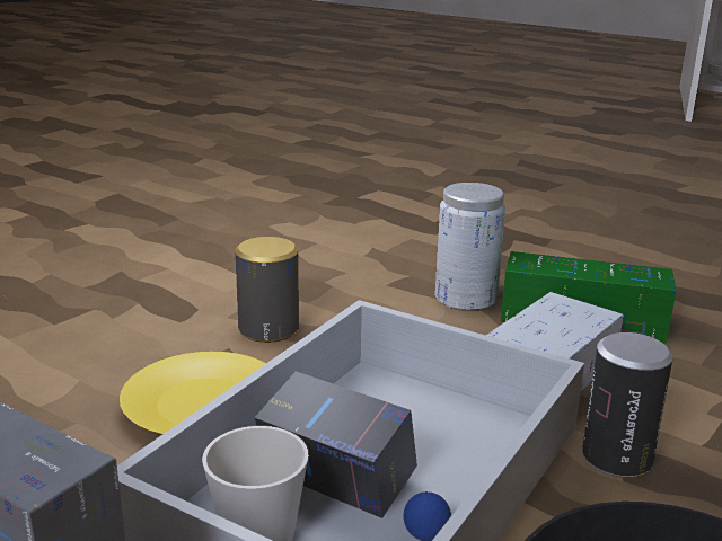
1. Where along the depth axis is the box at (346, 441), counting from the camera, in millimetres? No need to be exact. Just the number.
725
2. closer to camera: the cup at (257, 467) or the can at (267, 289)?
cup
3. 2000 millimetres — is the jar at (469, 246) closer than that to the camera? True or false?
true
